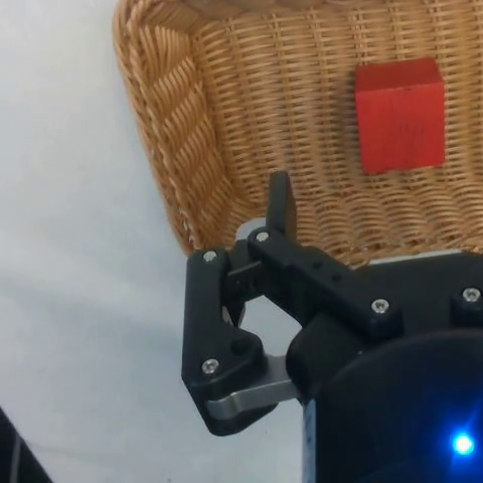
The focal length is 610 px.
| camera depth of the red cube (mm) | 346 |
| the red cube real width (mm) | 48 |
